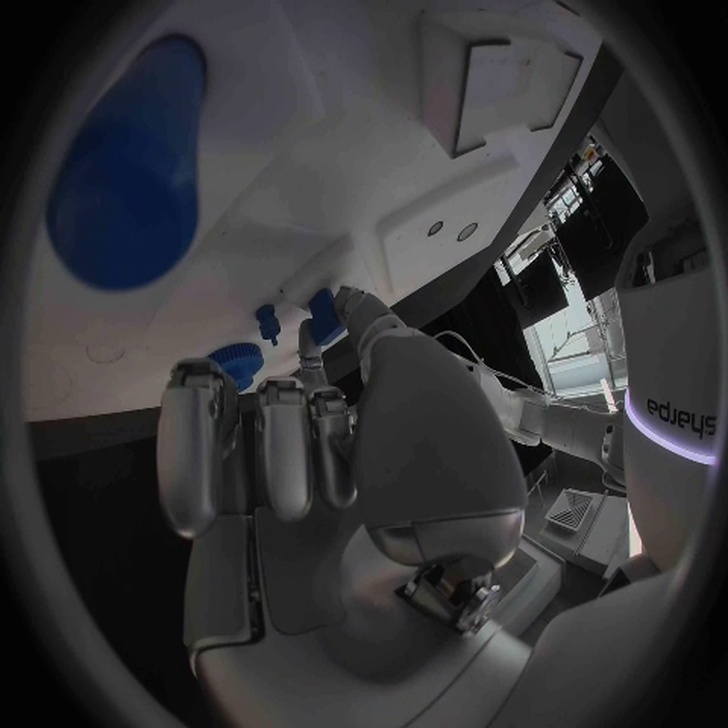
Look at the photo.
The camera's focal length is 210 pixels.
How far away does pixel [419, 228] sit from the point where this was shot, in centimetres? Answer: 12.0
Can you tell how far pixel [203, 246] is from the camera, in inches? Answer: 2.4
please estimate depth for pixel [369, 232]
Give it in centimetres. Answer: 11.1
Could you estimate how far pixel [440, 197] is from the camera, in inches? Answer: 4.0
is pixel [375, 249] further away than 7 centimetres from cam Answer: Yep.
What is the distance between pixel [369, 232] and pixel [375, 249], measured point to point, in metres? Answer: 0.016
